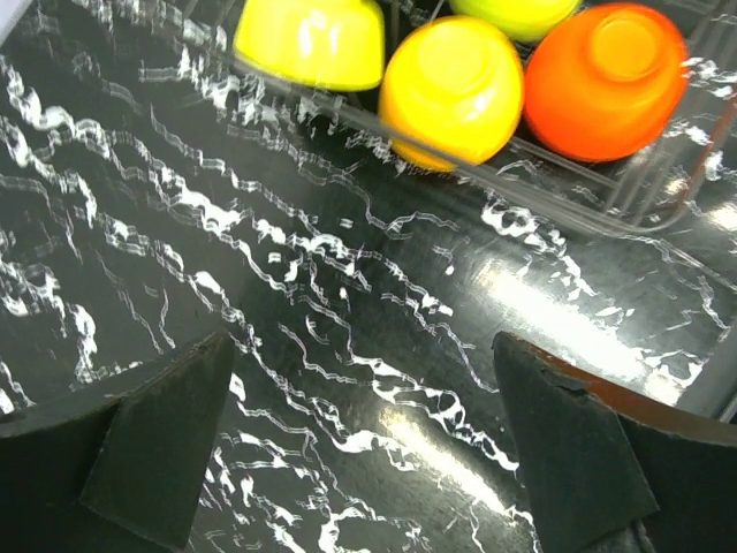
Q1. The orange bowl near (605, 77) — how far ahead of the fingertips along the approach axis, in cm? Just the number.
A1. 20.9

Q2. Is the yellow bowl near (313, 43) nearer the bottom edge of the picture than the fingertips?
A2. no

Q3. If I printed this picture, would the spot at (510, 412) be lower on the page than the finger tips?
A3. yes

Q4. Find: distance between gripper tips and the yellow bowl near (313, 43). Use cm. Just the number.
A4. 22.8

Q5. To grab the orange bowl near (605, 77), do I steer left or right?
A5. right

